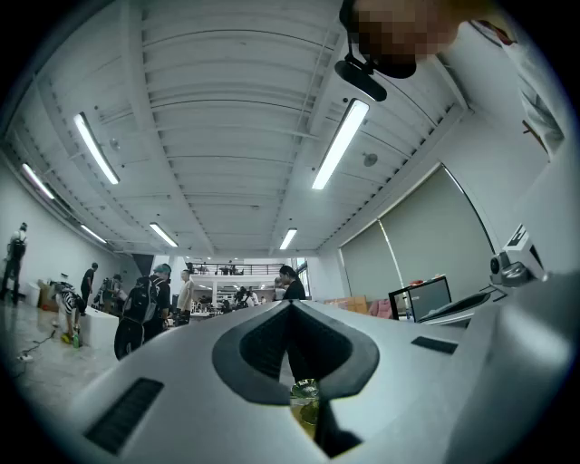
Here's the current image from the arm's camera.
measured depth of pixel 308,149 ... 1.54 m
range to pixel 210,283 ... 4.48 m
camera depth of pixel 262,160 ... 1.76 m
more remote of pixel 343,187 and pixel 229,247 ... pixel 229,247
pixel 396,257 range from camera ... 2.43 m
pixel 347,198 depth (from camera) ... 2.68 m
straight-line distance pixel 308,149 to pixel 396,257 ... 2.70 m
